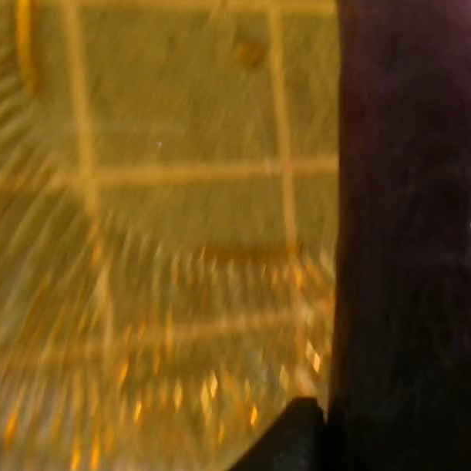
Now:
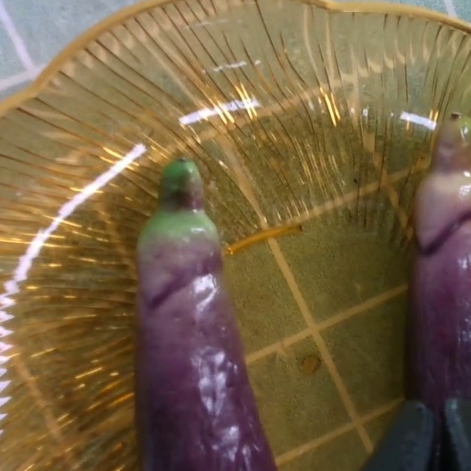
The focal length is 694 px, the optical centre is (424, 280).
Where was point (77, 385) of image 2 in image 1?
out of view
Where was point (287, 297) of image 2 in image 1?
out of view
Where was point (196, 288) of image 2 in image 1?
out of view
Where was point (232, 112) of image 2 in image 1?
out of view
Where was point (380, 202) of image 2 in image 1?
out of view
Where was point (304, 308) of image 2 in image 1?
out of view
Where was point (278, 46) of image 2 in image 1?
out of view
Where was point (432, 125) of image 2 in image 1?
out of view
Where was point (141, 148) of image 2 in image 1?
out of view
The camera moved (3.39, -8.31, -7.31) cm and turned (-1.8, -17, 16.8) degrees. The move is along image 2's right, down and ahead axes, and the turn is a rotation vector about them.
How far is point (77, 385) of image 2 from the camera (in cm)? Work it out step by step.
Match in image 1: out of view, so can't triangulate
Depth by eye ≈ 23.9 cm
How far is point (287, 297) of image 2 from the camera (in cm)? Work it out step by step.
Match in image 1: out of view, so can't triangulate
Depth by eye ≈ 25.3 cm
